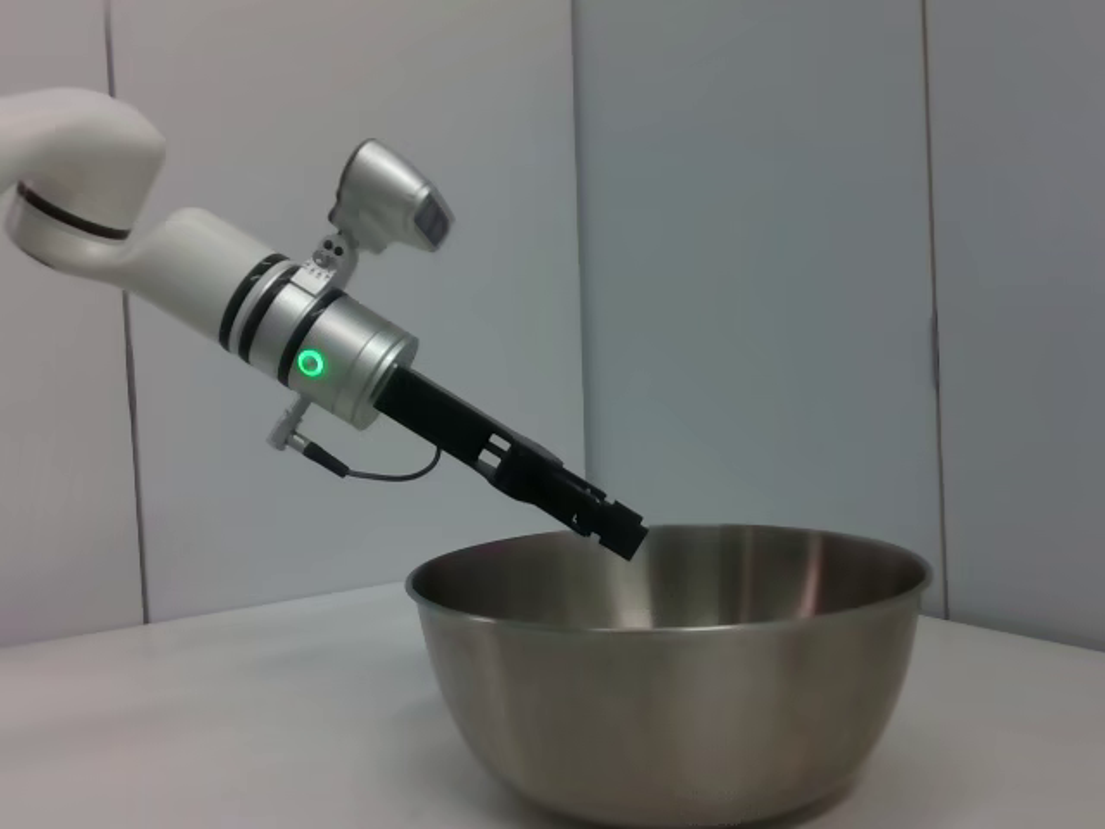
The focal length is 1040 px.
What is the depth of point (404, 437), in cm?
91.2
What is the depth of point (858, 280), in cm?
74.8
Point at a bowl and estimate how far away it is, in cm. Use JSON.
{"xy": [708, 681], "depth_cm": 35.1}
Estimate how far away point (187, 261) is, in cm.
50.3
